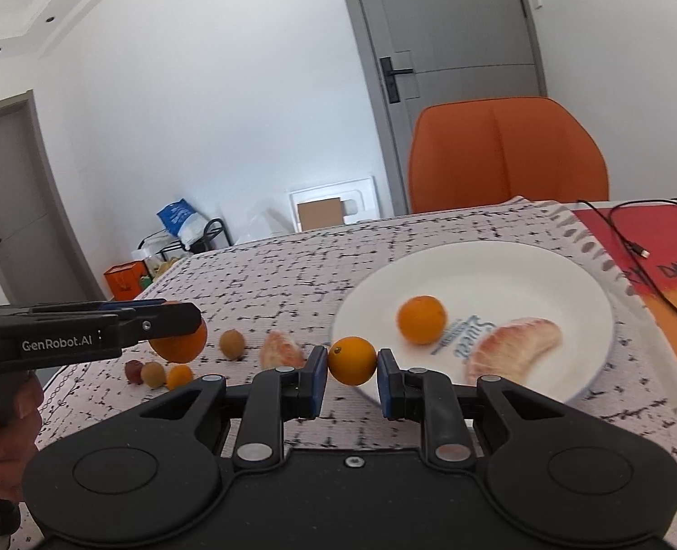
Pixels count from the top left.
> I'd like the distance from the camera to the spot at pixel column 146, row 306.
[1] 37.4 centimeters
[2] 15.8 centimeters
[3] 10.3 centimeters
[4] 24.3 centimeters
2
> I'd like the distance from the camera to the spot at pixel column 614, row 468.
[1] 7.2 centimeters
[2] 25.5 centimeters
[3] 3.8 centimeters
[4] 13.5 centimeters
3
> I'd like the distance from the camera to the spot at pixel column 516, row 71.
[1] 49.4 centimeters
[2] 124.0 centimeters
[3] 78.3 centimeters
2
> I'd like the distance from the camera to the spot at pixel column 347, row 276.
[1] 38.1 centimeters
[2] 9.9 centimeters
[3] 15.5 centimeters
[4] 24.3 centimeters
1
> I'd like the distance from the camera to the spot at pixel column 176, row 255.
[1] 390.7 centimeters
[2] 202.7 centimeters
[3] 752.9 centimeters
2
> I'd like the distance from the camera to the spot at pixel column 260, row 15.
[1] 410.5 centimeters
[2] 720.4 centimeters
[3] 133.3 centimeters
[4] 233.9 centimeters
3
